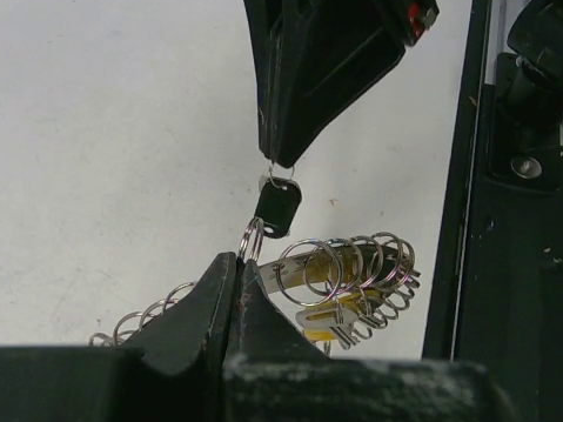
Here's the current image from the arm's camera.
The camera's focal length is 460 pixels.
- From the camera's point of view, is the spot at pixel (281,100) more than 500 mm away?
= No.
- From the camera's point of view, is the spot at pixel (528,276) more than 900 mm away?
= No.
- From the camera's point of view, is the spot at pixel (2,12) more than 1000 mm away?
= No.
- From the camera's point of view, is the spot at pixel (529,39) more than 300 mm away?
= Yes.
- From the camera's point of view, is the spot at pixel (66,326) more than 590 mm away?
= No.
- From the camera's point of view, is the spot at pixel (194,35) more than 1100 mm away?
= No.
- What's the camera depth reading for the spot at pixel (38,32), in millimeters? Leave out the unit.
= 618
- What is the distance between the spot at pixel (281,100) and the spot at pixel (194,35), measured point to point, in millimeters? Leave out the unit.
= 459
